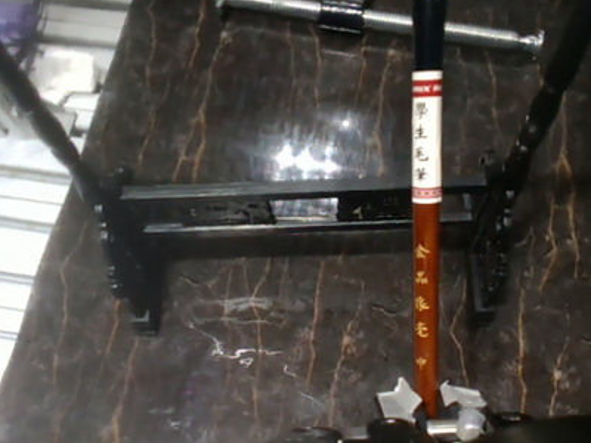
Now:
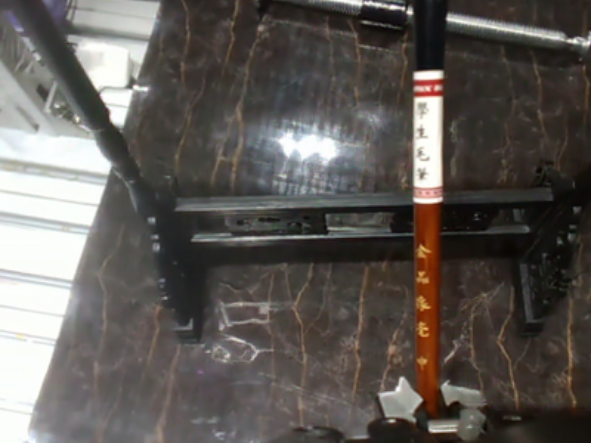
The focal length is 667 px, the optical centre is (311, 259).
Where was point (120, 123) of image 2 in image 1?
[85, 126]
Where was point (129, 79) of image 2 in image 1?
[95, 84]
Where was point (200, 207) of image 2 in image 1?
[145, 195]
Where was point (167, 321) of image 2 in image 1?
[125, 313]
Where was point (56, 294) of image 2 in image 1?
[20, 290]
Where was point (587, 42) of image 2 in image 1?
[539, 40]
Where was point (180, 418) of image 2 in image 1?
[137, 409]
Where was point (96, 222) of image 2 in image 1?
[60, 220]
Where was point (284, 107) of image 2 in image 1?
[246, 108]
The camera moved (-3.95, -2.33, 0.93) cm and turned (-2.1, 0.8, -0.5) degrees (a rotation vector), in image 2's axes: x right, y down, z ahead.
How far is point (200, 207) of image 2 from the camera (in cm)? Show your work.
In image 1: (145, 195)
Lens distortion: small
With the camera's turn undone = (145, 195) rotated by (2.1, -0.8, 0.5) degrees = (135, 168)
Parallax in x = 135 - 200 = -65 px
Pixels from centre = 135 - 311 = -176 px
Depth = (focal length * move right - pixels from centre * move ahead) / parallax = (667 * (-3.95) - (-176) * 0.93) / (-65) = (-2634.65 - (-163.68)) / (-65) = -2470.97 / (-65) = 38.0 cm
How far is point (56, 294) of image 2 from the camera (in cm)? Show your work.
In image 1: (20, 290)
Lens distortion: small
With the camera's turn undone = (20, 290) rotated by (2.1, -0.8, 0.5) degrees = (9, 263)
Parallax in x = 9 - 56 = -47 px
Pixels from centre = 9 - 311 = -302 px
Depth = (focal length * move right - pixels from centre * move ahead) / parallax = (667 * (-3.95) - (-302) * 0.93) / (-47) = (-2634.65 - (-280.86)) / (-47) = -2353.79 / (-47) = 50.1 cm
